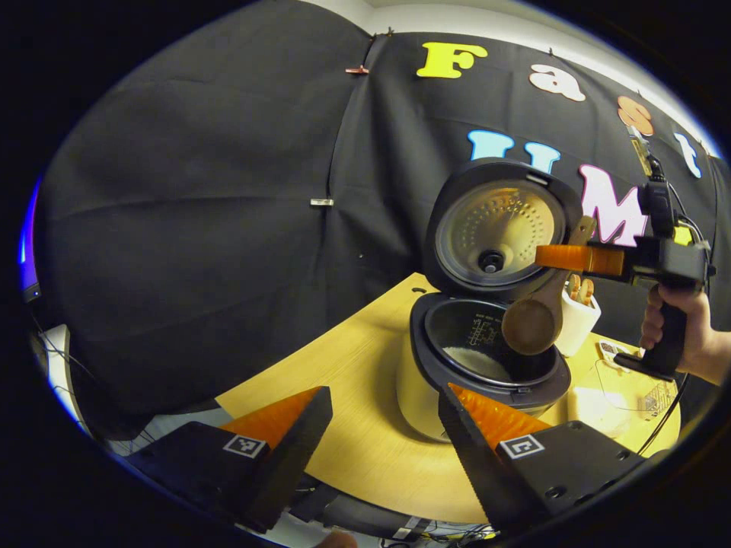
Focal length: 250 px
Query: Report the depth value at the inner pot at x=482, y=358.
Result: Depth: 39 cm.
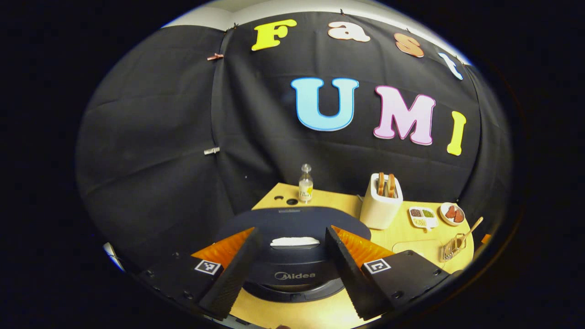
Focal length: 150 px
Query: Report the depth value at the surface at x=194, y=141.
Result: Depth: 68 cm.
